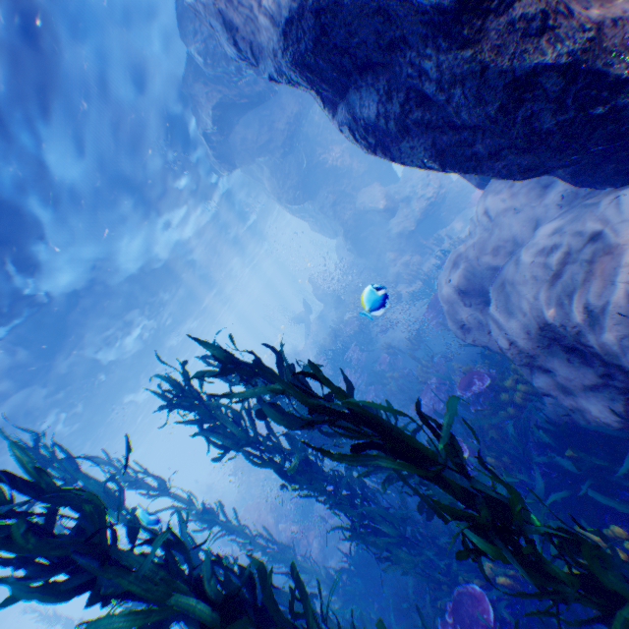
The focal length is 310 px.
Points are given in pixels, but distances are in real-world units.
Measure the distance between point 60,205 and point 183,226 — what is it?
8.38m

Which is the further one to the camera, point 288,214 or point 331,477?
point 288,214

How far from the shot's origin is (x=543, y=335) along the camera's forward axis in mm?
4168

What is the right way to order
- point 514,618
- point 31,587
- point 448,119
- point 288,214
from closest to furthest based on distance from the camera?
point 31,587 < point 448,119 < point 514,618 < point 288,214

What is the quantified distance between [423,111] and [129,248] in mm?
13590

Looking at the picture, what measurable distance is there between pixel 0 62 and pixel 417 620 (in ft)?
42.9

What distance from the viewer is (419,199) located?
17.5m

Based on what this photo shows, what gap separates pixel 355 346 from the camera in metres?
16.1

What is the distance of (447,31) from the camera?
268 centimetres

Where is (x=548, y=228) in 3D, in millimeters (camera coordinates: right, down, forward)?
(3296, -1209, 4422)

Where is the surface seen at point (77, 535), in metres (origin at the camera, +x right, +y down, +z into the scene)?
(-2.02, 1.88, 2.67)

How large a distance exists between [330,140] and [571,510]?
64.3ft

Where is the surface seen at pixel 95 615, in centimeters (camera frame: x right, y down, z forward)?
(-2444, 3367, 3516)

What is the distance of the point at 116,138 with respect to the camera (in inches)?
374

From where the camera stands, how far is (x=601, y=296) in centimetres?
326

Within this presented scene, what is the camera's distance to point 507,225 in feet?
20.3

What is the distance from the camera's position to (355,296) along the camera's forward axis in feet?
68.4

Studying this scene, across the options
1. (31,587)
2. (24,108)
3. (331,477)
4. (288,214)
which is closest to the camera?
(31,587)

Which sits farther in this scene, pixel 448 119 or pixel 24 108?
pixel 24 108

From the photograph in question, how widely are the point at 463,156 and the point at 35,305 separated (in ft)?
42.6

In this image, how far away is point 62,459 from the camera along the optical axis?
533cm

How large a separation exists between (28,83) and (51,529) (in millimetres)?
8526

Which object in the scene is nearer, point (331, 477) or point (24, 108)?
point (331, 477)
